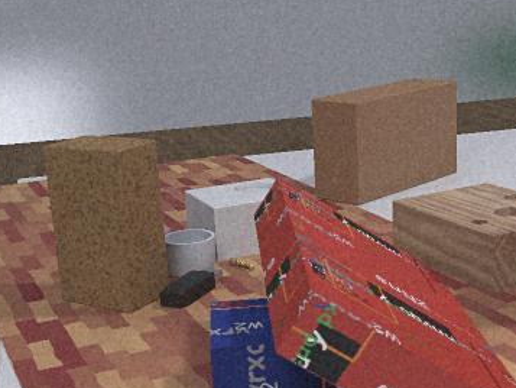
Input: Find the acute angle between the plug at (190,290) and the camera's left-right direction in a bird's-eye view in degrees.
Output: approx. 64°
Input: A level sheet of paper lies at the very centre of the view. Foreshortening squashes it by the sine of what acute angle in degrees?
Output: approx. 14°
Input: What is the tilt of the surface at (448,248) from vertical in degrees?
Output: approx. 0°
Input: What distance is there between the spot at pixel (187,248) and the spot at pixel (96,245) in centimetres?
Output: approx. 6.4 cm
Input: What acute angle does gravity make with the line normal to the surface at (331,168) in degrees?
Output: approx. 90°
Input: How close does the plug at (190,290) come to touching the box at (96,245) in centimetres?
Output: approx. 0.5 cm
